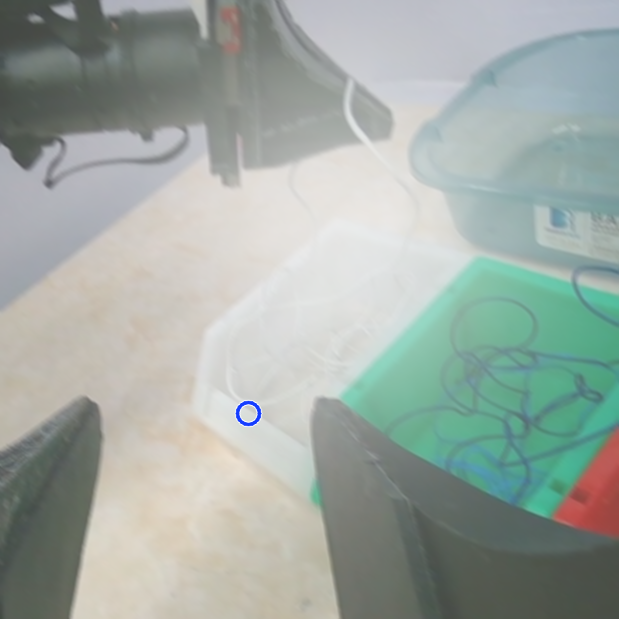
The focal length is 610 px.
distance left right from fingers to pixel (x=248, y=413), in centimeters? right 1.9
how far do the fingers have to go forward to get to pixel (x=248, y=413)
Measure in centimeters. 13.7
